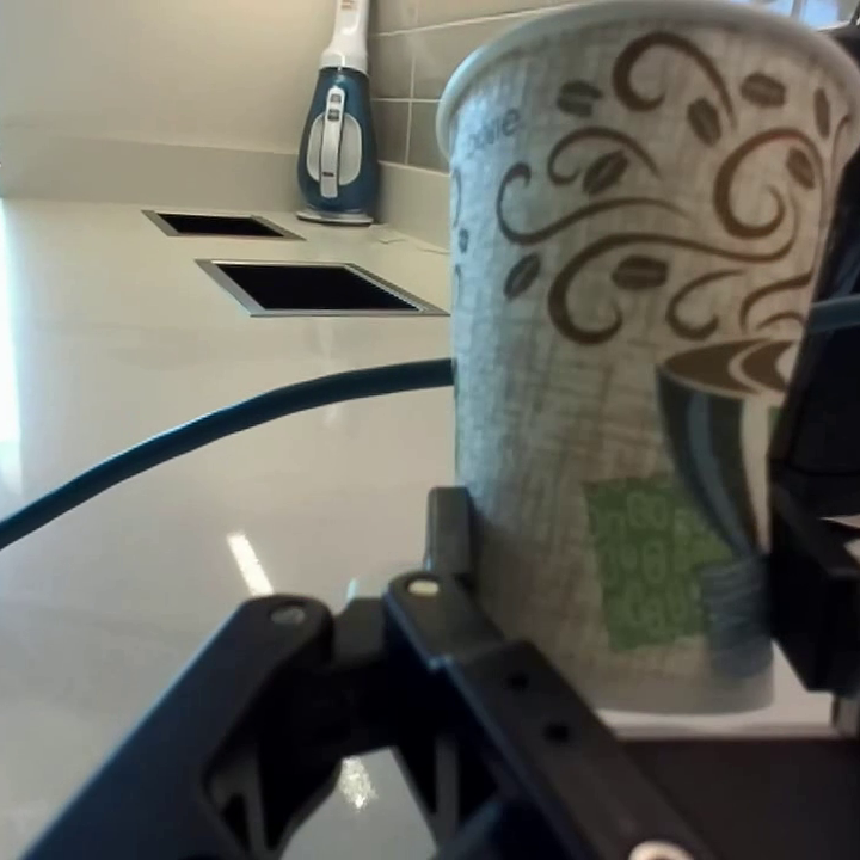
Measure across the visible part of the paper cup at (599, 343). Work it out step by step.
Real size ≈ 5.6 cm
Edge pixels: (453, 319), (789, 376)
Apparent size = √((789 - 453)² + (376 - 319)²) = 341 px
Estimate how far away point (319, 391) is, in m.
0.258
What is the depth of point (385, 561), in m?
0.348
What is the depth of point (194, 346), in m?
0.636
